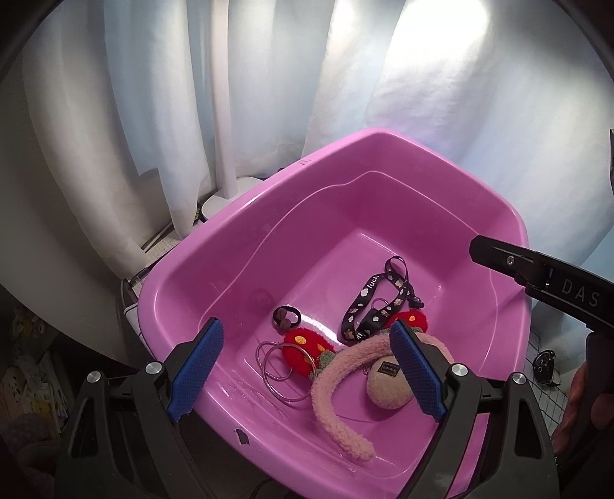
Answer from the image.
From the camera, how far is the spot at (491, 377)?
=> 0.124 meters
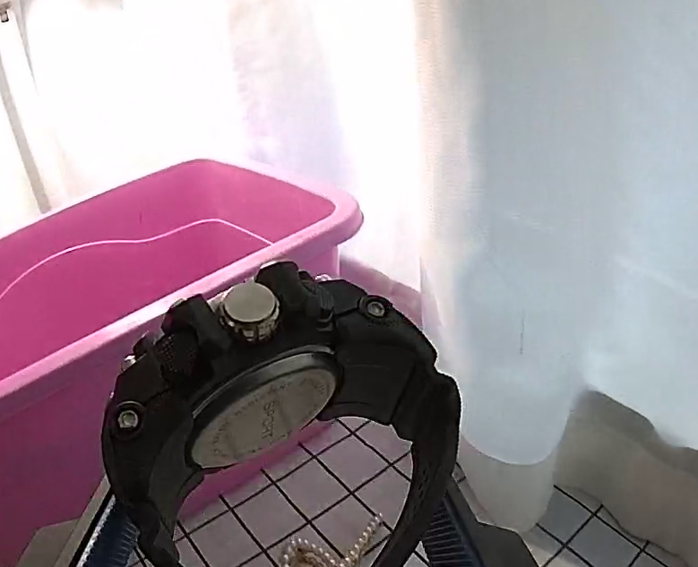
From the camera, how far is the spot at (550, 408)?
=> 0.299 meters
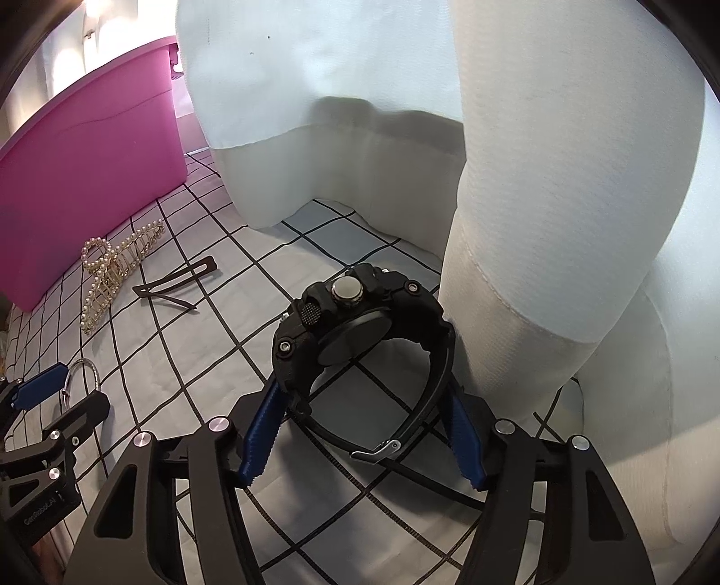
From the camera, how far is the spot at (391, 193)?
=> 0.167 meters
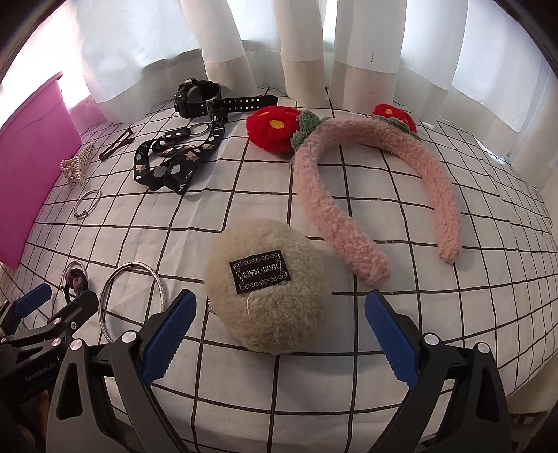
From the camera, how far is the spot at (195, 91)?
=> 0.221 meters
